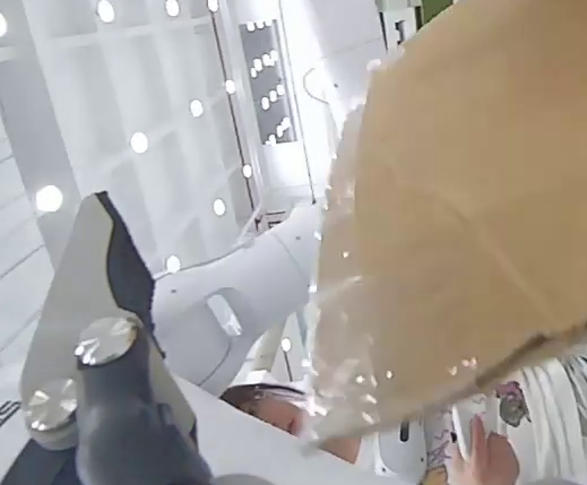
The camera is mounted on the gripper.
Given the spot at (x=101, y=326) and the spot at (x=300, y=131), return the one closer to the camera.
The spot at (x=101, y=326), by the look of it.

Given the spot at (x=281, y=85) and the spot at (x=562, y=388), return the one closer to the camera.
The spot at (x=562, y=388), by the look of it.

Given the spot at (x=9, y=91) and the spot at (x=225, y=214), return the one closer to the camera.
The spot at (x=9, y=91), by the look of it.

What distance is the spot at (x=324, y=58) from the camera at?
I'd estimate 0.56 meters.

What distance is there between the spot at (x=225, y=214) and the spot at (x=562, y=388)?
About 6.92 meters, straight-line.

